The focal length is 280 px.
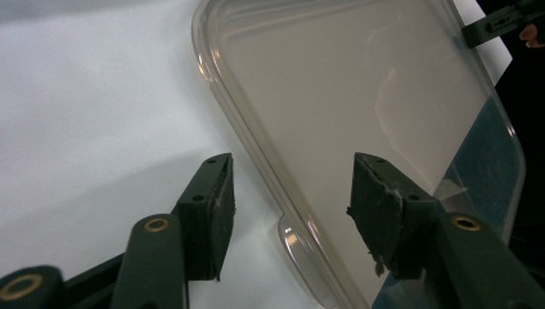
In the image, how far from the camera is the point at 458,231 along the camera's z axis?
62 millimetres

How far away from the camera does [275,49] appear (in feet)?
0.517

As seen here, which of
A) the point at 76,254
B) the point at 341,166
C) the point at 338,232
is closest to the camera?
the point at 76,254

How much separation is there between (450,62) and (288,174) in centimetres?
26.7

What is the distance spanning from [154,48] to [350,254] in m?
0.128

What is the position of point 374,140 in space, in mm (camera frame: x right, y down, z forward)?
(68, -9, 186)

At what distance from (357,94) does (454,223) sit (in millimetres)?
140

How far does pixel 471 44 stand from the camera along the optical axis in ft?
1.012

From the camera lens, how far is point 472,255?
0.055 m

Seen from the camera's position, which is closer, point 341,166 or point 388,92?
point 341,166

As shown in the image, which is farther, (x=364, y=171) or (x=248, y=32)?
(x=248, y=32)

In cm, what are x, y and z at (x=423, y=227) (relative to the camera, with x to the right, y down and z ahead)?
(3.7, 1.8, 6.9)

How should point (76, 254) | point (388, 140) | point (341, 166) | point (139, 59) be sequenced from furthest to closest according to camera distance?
point (388, 140), point (341, 166), point (139, 59), point (76, 254)

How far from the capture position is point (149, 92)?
0.108 meters

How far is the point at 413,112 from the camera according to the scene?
22.4 centimetres

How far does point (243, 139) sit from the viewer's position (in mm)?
111

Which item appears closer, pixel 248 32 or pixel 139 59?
pixel 139 59

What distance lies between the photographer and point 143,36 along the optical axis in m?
0.114

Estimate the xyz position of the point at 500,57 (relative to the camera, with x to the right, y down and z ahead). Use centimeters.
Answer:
(32.2, -13.7, 39.0)

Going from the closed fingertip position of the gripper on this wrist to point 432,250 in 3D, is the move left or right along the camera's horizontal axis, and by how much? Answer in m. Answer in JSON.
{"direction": "right", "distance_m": 0.029}

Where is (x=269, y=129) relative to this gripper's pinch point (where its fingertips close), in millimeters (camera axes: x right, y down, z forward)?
(-11, -19, 16)

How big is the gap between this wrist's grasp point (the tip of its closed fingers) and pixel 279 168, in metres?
0.008

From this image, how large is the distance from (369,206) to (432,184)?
154 millimetres

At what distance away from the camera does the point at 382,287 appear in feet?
0.468

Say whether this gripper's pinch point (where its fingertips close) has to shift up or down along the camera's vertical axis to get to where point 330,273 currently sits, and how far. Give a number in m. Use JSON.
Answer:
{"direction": "down", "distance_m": 0.043}

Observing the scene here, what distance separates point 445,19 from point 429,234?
0.337 m

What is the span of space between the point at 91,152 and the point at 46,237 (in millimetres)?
28
